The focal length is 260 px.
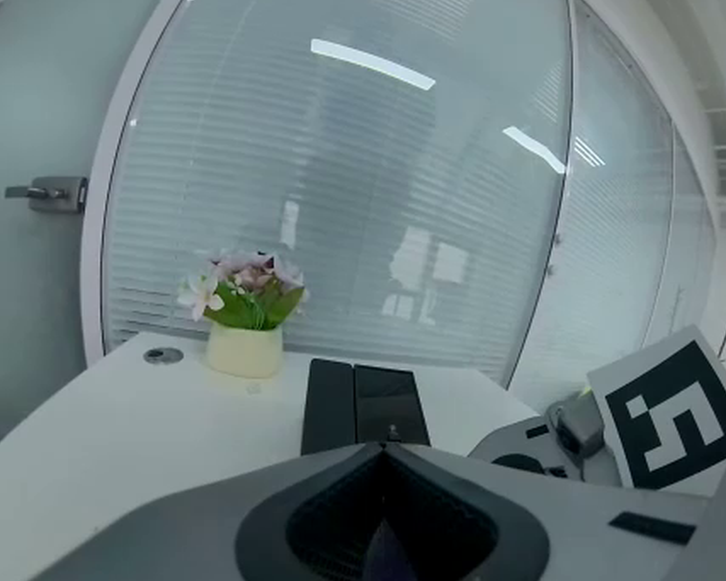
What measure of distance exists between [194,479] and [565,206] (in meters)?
0.96

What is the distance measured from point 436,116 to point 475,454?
635 mm

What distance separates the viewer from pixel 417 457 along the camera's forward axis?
0.288ft

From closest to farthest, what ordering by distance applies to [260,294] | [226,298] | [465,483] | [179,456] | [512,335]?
1. [465,483]
2. [179,456]
3. [226,298]
4. [260,294]
5. [512,335]

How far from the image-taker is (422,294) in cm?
58.2

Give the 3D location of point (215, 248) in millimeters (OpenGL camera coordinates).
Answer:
(-289, 86, -472)

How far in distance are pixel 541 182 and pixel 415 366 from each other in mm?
609

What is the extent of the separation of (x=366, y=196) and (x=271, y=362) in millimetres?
368

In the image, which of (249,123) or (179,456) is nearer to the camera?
(179,456)

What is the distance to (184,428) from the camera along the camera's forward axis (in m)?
0.23

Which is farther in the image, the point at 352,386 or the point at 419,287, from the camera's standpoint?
the point at 419,287

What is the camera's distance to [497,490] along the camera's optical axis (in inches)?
2.07

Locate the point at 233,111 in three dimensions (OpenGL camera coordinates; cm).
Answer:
(-25.3, 35.4, -43.2)

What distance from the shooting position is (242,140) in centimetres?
44.7

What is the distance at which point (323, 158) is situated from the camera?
48.9 cm

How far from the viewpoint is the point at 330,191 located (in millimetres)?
503

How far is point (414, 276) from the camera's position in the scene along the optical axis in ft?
1.87

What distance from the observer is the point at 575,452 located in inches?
3.75

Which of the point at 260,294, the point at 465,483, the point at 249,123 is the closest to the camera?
the point at 465,483

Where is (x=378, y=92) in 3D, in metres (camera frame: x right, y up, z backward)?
(0.027, 0.423, -0.483)

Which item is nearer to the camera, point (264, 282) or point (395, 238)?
point (264, 282)

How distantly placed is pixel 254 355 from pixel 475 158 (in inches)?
24.65

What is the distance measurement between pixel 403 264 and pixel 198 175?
45.6 cm
